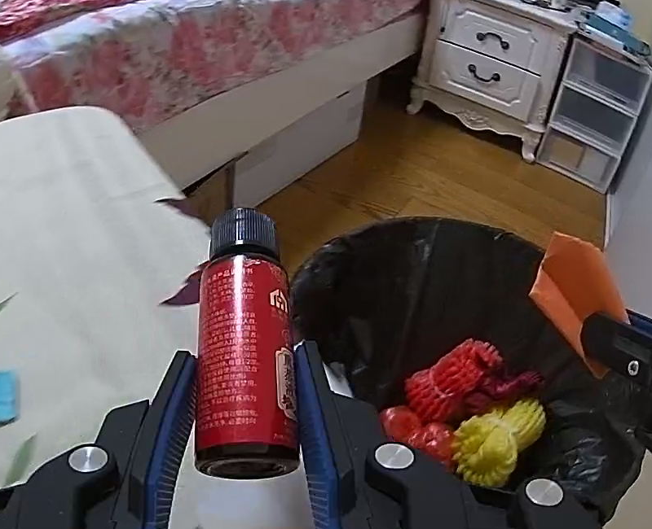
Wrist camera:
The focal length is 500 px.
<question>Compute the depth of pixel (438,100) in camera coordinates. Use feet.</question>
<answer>Approximately 6.0 feet</answer>
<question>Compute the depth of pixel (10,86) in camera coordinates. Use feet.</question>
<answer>Approximately 1.5 feet</answer>
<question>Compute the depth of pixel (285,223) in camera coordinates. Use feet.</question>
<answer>Approximately 4.2 feet</answer>
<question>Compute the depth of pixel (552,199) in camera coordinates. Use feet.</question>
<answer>Approximately 5.3 feet</answer>
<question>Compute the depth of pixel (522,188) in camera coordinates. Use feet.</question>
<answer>Approximately 5.3 feet</answer>
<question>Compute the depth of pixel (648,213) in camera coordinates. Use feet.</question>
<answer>Approximately 3.4 feet</answer>
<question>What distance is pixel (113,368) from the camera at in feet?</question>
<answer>Approximately 0.6 feet</answer>
